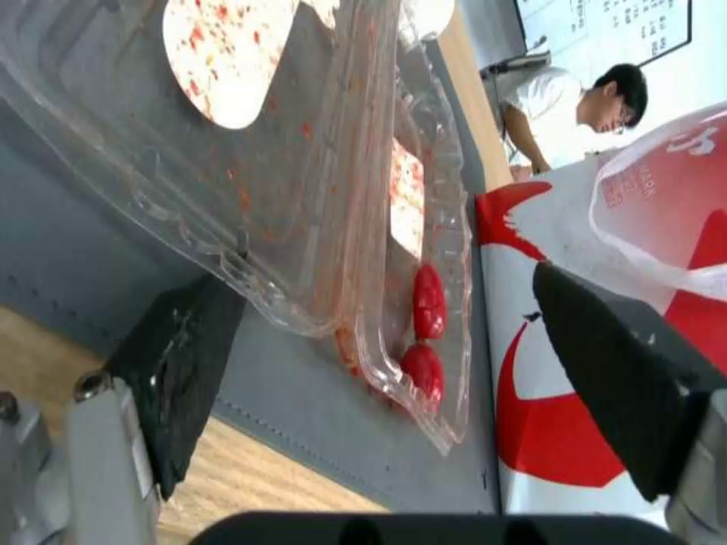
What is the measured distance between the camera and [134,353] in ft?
0.24

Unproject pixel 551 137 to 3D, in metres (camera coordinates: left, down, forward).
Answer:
(-1.003, -0.546, 1.941)

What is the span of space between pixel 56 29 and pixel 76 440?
0.07 m

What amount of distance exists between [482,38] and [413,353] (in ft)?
10.77

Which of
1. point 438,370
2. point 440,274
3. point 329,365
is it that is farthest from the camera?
point 440,274

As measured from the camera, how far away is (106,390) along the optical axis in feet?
0.22

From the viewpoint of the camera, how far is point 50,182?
3.17 inches

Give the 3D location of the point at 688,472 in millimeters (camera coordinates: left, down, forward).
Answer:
(-64, 29, 71)

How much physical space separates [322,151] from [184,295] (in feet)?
0.33

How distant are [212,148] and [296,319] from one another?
0.05 meters

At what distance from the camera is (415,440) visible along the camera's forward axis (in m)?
0.20

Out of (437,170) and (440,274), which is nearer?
(440,274)

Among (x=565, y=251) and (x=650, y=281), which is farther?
(x=565, y=251)

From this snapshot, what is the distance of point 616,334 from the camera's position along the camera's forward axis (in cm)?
8.8

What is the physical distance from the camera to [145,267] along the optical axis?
0.313 feet

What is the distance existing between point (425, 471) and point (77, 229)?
0.19 meters

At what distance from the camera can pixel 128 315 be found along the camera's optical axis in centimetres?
9.0

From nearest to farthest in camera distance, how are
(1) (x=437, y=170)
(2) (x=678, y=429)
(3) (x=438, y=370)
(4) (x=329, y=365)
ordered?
(2) (x=678, y=429) < (4) (x=329, y=365) < (3) (x=438, y=370) < (1) (x=437, y=170)

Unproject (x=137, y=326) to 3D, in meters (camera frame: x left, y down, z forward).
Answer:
(0.049, 0.009, 0.079)

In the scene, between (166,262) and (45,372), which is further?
(166,262)

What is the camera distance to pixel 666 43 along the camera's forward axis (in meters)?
2.47

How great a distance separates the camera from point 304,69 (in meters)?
0.17

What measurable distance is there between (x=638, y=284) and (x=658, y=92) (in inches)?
123.84
